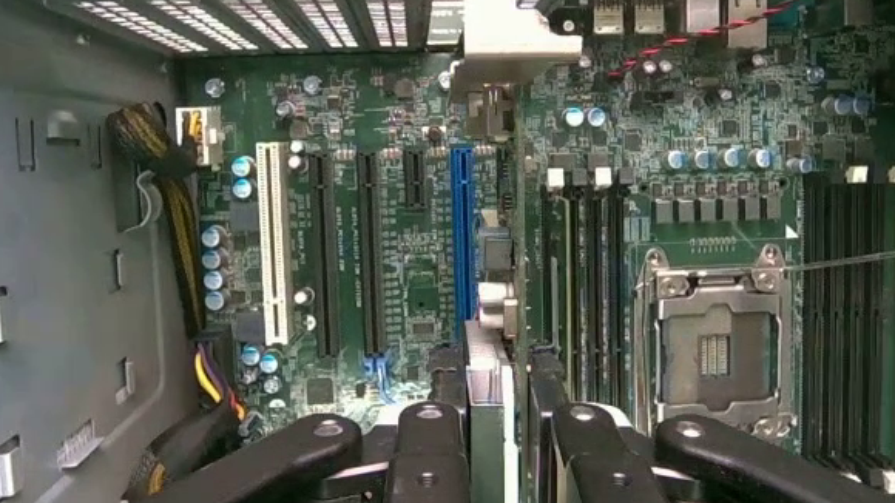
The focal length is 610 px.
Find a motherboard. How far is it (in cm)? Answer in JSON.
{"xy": [656, 192], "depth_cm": 27.2}
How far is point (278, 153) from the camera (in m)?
0.249
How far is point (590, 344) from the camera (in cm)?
27.3
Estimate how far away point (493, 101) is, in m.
0.136
